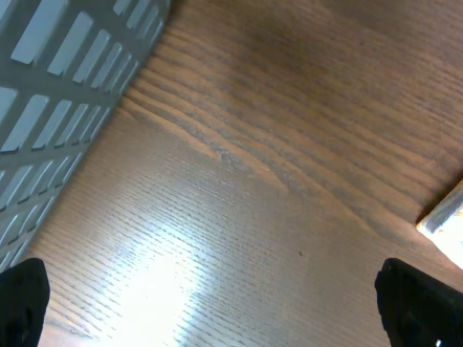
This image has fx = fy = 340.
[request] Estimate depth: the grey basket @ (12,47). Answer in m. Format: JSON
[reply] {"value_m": 0.103}
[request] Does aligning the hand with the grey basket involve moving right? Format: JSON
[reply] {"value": false}
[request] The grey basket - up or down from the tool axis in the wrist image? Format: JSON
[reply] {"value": "up"}
